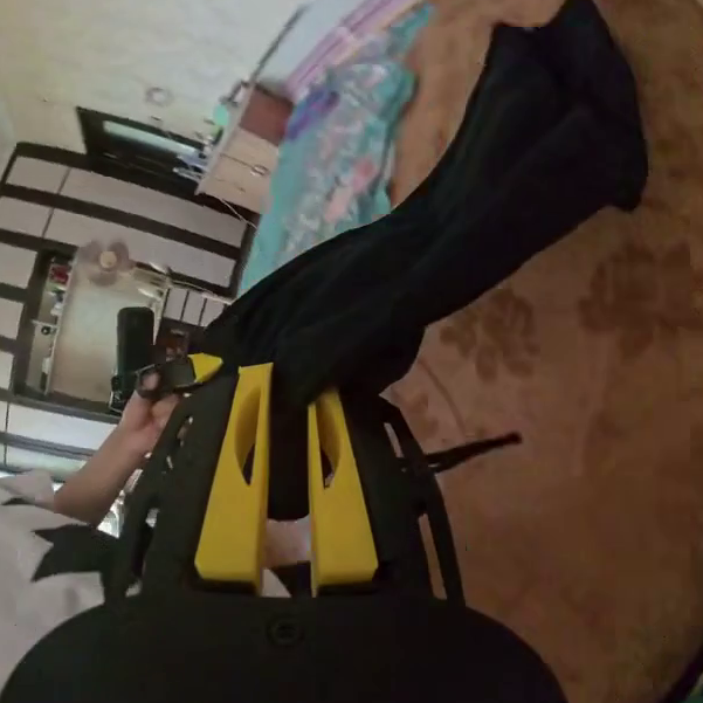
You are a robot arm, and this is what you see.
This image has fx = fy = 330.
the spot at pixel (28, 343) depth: 285 centimetres
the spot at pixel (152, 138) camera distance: 265 centimetres
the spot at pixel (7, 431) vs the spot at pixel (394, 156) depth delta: 172 centimetres
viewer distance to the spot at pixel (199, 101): 207 centimetres
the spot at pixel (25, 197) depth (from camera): 249 centimetres
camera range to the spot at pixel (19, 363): 275 centimetres
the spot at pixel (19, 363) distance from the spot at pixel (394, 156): 469 centimetres
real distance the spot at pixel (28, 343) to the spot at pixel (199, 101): 355 centimetres
